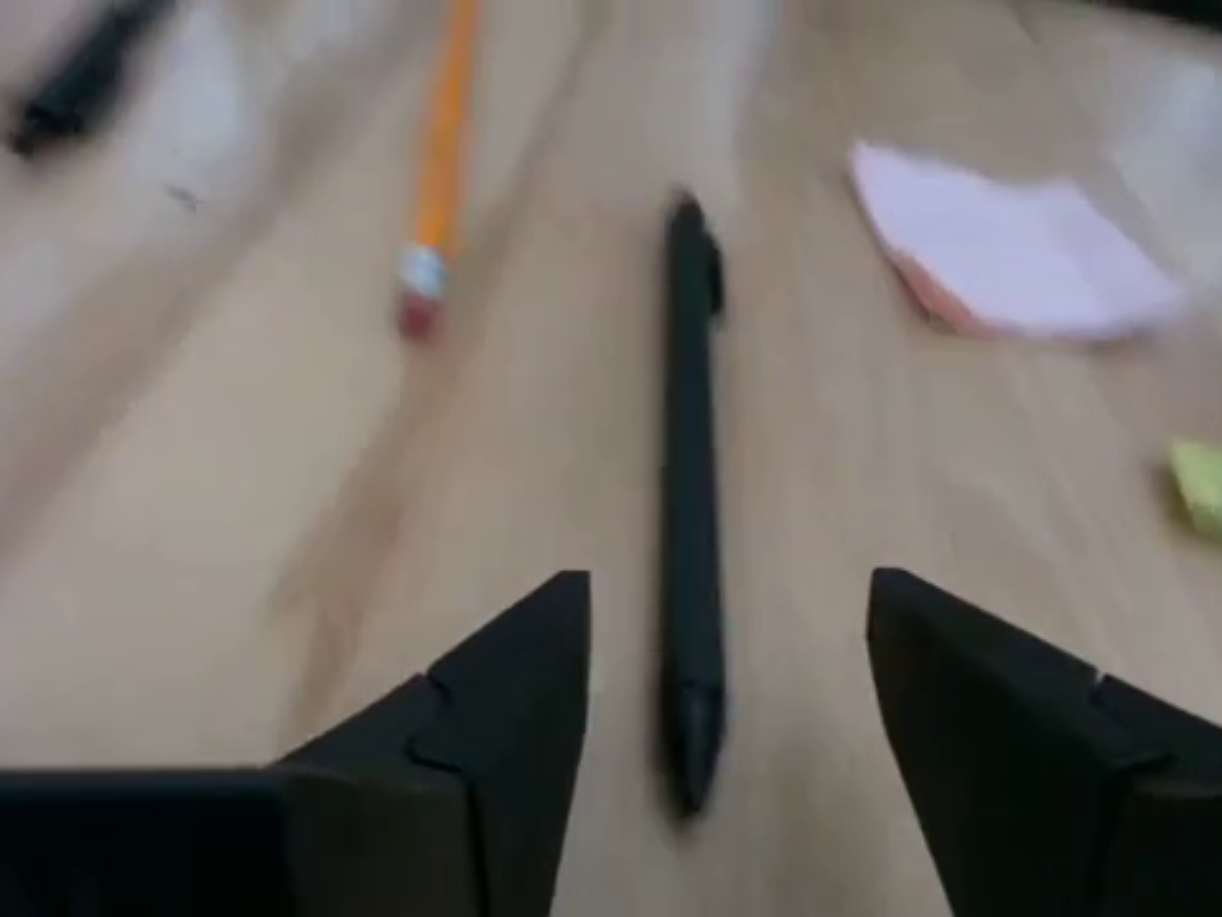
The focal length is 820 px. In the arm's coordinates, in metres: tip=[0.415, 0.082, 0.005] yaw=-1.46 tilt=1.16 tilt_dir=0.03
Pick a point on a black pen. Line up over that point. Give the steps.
Black pen: at (691, 497)
Going straight down, the gripper lands at: (711, 639)
Error right in the picture ≈ -0.002 m
Error up in the picture ≈ 0.026 m
Picture right, in the arm's axes = (cos(yaw), sin(yaw)) = (cos(-1.46), sin(-1.46)) = (0.111, -0.994)
Picture up, in the arm's axes = (-sin(yaw), cos(yaw)) = (0.994, 0.111)
Move = error right × picture right + error up × picture up = -0.002 × (0.111, -0.994) + 0.026 × (0.994, 0.111) = (0.026, 0.005) m
Goal = tip + move = (0.415, 0.082) + (0.026, 0.005) = (0.441, 0.087) m
Distance to move = √(0.026² + 0.005²) = 0.026 m
Lined up before the move (within 0.02 m)? 0.026 ≥ 0.02, so no
